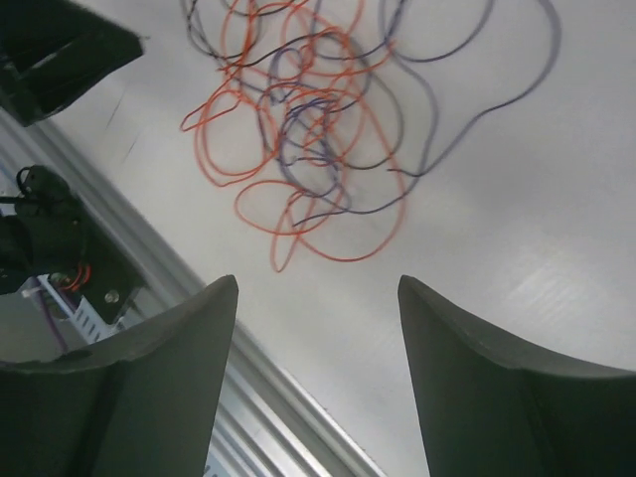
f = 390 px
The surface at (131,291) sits 39 centimeters from the camera.
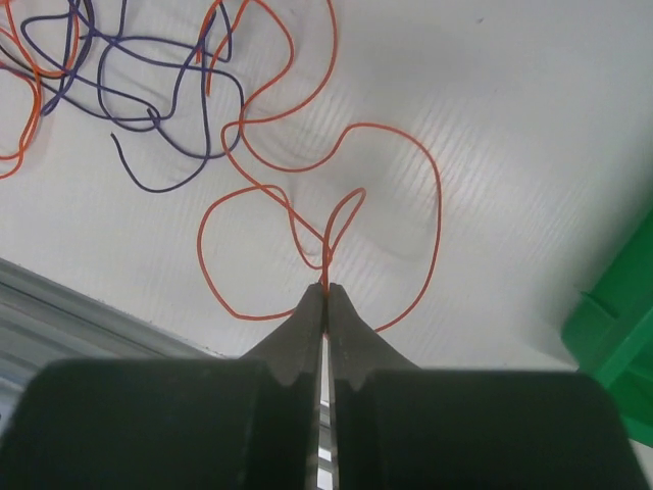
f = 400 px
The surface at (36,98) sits 24 centimeters from the camera.
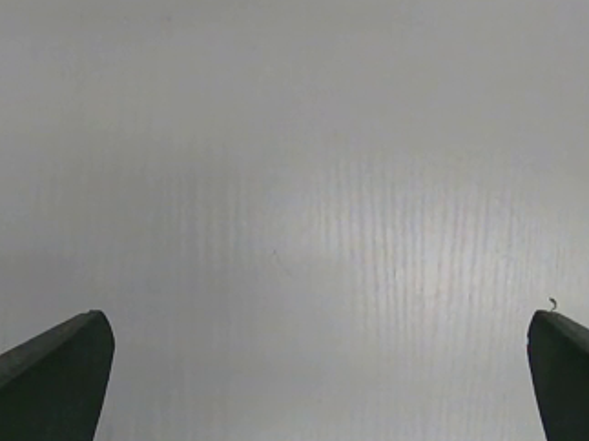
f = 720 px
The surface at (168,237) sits 28 centimeters from the camera.
